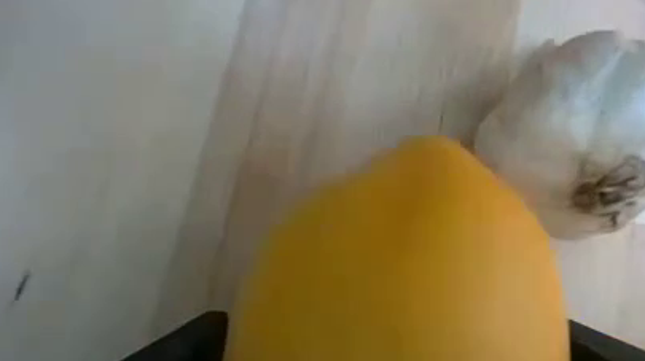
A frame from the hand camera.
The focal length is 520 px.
**Question:** If the picture loses rows of pixels from its bottom, does the yellow lemon at column 392, row 239 outlast the white garlic at column 602, row 121?
**Answer:** no

**Question:** If you cut the photo vertically between the yellow lemon at column 392, row 239 and the white garlic at column 602, row 121, would the white garlic at column 602, row 121 be on the right-hand piece?
**Answer:** yes

**Question:** The gripper is over the yellow lemon at column 392, row 239 and must go to the white garlic at column 602, row 121. Which way across the image should it move, right or left?
**Answer:** right

